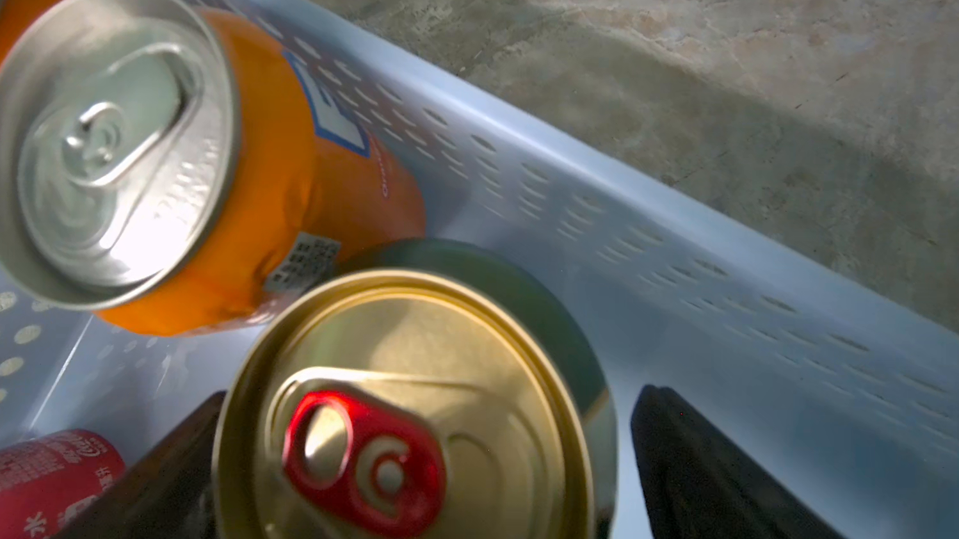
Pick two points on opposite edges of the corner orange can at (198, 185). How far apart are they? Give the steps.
Physical size ≈ 6.2 cm
Edges: (147, 334), (254, 25)
Size in the image = √((254 − 147)² + (334 − 25)²) = 327 px
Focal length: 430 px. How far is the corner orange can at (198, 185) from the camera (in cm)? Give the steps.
Distance from the camera = focal length × physical size ÷ size in the image = 430 × 6.2 ÷ 327 = 8.2 cm
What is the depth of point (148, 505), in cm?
6.3
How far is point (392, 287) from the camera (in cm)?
7.9
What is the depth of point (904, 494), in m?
0.133
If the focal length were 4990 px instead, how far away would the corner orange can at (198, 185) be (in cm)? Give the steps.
Distance from the camera = focal length × physical size ÷ size in the image = 4990 × 6.2 ÷ 327 = 94.6 cm
